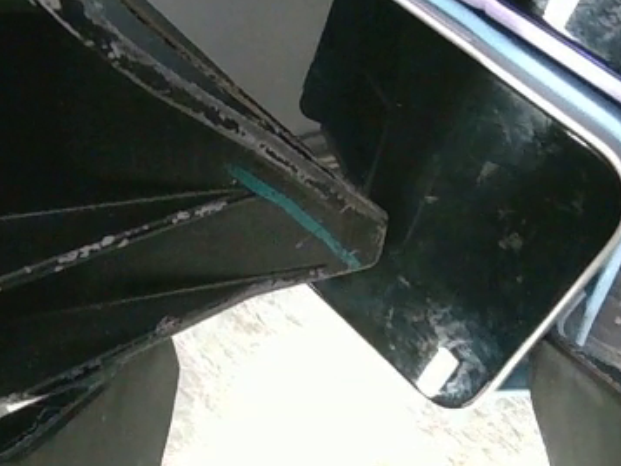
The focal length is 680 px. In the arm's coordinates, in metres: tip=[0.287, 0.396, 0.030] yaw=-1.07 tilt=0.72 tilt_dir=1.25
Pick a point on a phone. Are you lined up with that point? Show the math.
Phone: pixel (517, 183)
Where the gripper would land if lowered straight down: (382, 329)
Gap right in the picture ≈ 0.032 m
Gap up in the picture ≈ 0.040 m
Picture right, in the arm's axes = (cos(yaw), sin(yaw)) = (cos(-1.07), sin(-1.07)) = (0.480, -0.877)
Picture up, in the arm's axes = (-sin(yaw), cos(yaw)) = (0.877, 0.480)
Move = gap right · picture right + gap up · picture up = 0.032 · (0.480, -0.877) + 0.040 · (0.877, 0.480) = (0.050, -0.009) m
Target = tip + move = (0.287, 0.396) + (0.050, -0.009) = (0.337, 0.387) m
Length of the move = √(0.050² + (-0.009)²) = 0.051 m
Lined up (within 0.02 m)? 0.051 ≥ 0.02, so no
